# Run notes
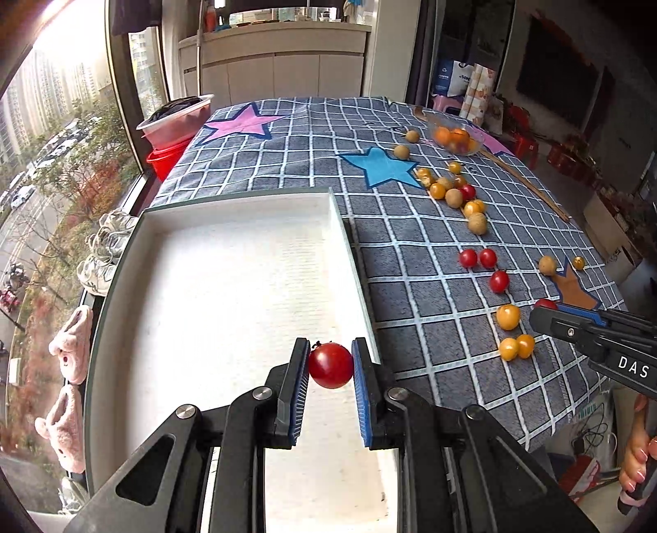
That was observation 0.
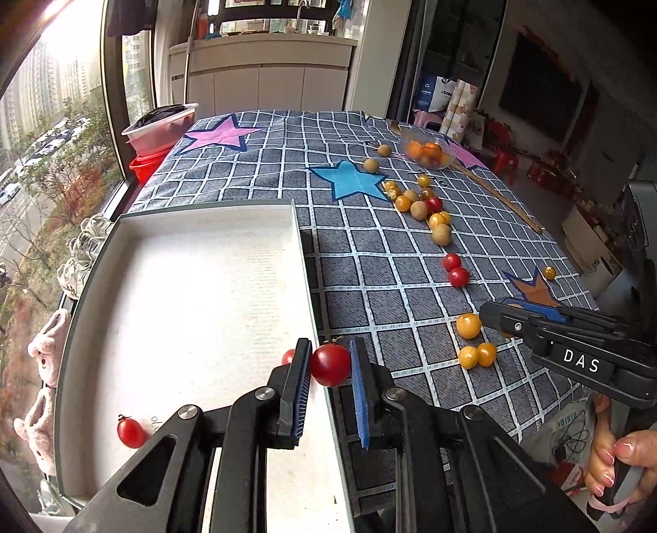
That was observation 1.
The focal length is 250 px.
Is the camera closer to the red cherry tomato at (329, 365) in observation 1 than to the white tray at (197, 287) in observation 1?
Yes.
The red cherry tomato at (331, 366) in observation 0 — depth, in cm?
10.8 cm from the camera.
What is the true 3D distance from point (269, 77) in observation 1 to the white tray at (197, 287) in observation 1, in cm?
approx 162.1 cm
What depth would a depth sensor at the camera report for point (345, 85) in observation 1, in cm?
132.1 cm.
